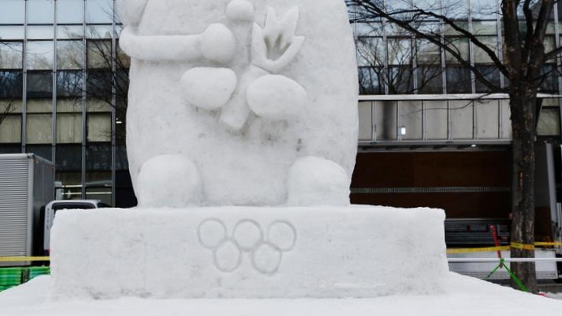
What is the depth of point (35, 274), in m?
10.91
